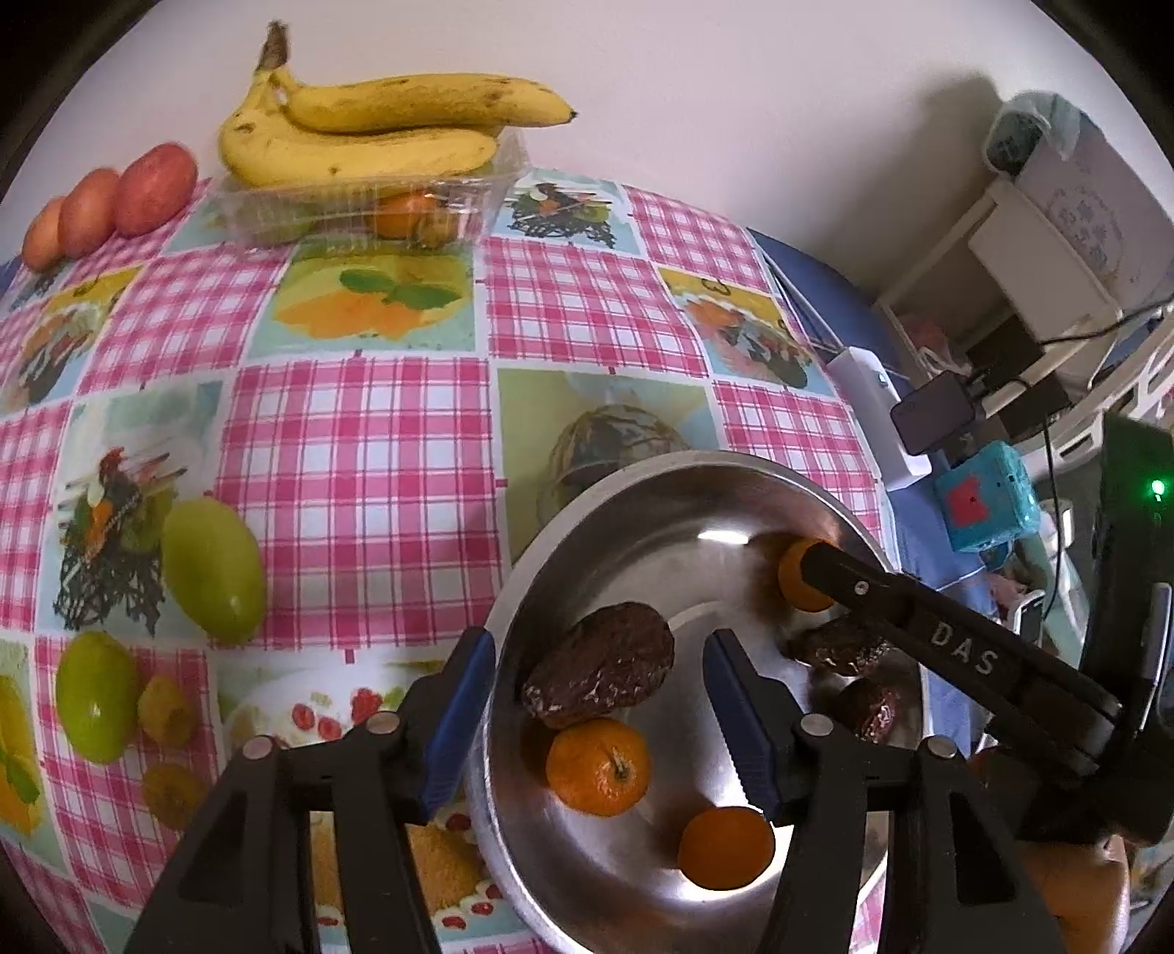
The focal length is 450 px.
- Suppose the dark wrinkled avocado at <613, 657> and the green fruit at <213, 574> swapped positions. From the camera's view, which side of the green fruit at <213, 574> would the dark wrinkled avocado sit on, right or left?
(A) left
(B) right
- A
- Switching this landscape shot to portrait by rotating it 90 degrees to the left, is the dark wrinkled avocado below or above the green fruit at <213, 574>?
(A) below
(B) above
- B
